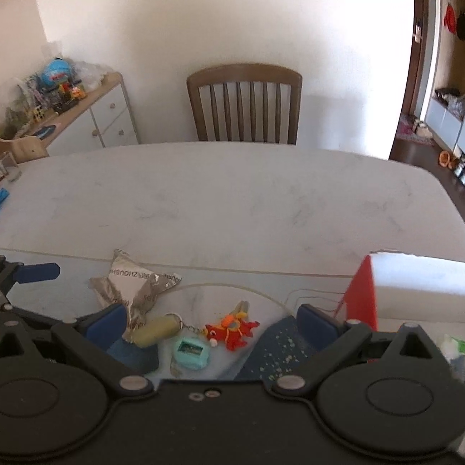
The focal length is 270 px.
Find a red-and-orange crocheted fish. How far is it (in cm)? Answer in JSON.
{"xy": [232, 330], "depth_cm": 25.9}
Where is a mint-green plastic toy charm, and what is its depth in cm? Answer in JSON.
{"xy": [190, 352], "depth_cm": 25.0}
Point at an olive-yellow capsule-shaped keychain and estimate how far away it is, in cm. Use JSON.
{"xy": [155, 330], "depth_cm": 25.8}
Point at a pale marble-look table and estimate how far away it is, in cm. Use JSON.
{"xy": [219, 200], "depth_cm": 40.5}
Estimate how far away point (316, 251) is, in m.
0.325
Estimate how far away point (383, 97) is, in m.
0.869
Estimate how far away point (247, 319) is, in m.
0.276
